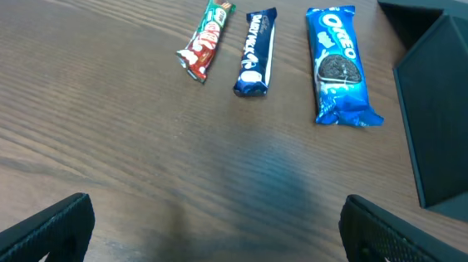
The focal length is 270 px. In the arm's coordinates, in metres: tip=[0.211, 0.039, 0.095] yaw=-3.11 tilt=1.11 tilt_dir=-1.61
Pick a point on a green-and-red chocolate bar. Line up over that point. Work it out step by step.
Green-and-red chocolate bar: at (197, 55)
Where the gripper would land: (190, 259)
Offset right in the picture ≈ -0.005 m (measured parallel to the ground, though from here the point appears right of the landing spot)
Offset up in the picture ≈ 0.175 m
Picture right, in the arm's axes = (cos(yaw), sin(yaw)) = (cos(-3.11), sin(-3.11)) = (-1.000, -0.032)
Picture up, in the arm's axes = (-sin(yaw), cos(yaw)) = (0.032, -1.000)
Move = offset right * picture right + offset up * picture up = -0.005 * (-1.000, -0.032) + 0.175 * (0.032, -1.000) = (0.011, -0.175) m
Target = tip + move = (0.211, 0.039) + (0.011, -0.175) = (0.222, -0.136) m
Length of the move = sqrt(0.011^2 + (-0.175)^2) = 0.175 m
Lined up before the move (within 0.02 m)? 0.175 >= 0.02, so no
